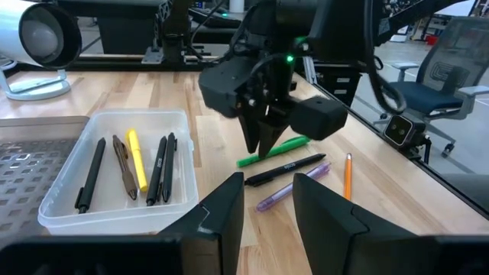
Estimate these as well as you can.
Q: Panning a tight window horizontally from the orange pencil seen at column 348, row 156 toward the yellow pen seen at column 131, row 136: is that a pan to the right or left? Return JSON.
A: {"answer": "left"}
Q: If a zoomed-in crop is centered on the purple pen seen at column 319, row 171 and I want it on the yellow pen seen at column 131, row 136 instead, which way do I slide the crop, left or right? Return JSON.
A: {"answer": "left"}
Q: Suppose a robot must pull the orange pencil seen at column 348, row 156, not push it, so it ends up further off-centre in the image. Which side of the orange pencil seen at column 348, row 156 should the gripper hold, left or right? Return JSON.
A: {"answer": "right"}
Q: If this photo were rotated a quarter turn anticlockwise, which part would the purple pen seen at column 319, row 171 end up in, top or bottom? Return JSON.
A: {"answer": "top"}
